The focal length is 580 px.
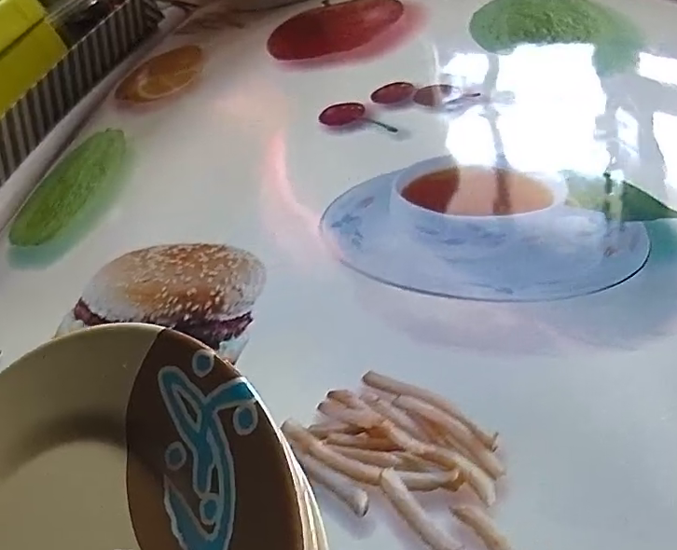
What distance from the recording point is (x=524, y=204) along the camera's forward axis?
183 millimetres

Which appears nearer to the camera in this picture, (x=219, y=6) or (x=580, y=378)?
(x=580, y=378)

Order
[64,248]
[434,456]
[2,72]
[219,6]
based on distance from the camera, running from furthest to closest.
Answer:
[219,6], [2,72], [64,248], [434,456]

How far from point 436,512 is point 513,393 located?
0.036m

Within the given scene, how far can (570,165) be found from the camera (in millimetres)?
189

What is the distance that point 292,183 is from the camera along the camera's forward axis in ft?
0.741

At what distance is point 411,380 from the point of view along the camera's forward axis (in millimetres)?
152

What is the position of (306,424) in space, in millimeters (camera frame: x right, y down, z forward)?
(-8, 41, 152)

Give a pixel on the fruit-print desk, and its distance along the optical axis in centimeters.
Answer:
(560, 382), 13.9 centimeters

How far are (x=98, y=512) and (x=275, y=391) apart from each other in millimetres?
61

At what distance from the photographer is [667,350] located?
0.135 metres

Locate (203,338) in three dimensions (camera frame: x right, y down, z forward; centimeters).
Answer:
(-4.4, 2.1, 18.5)

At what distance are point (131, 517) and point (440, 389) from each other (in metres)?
0.085

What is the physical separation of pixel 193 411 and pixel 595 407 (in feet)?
0.322

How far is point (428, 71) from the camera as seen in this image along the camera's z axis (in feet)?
0.835

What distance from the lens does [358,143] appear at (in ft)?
0.756

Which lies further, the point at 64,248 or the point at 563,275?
the point at 64,248

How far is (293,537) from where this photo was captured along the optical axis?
0.096 m
